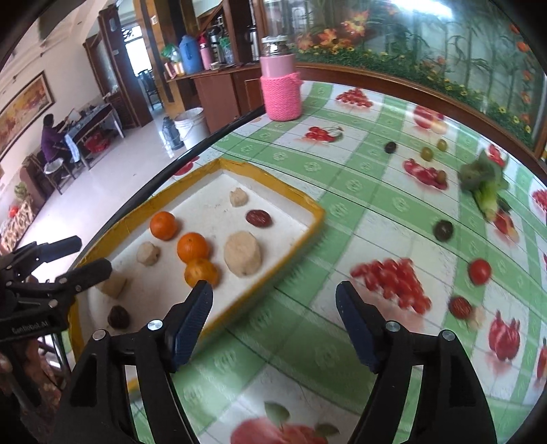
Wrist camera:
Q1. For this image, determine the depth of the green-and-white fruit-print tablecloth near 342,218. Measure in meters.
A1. 0.233

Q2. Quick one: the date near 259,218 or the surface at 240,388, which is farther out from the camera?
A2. date near 259,218

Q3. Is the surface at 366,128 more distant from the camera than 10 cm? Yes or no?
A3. yes

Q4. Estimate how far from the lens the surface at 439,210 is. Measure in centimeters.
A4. 22.0

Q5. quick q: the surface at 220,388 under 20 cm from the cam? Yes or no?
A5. yes

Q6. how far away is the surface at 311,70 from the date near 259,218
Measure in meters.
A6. 1.170

